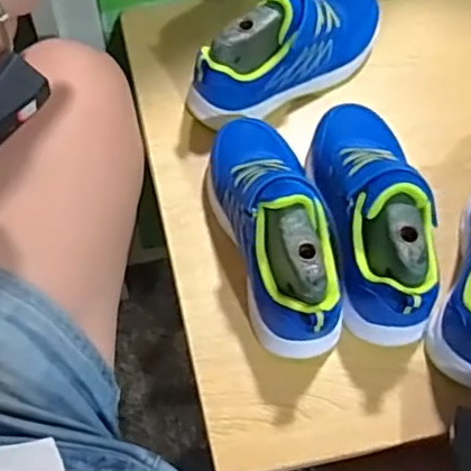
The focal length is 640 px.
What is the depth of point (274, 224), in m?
0.462
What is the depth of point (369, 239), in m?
0.464
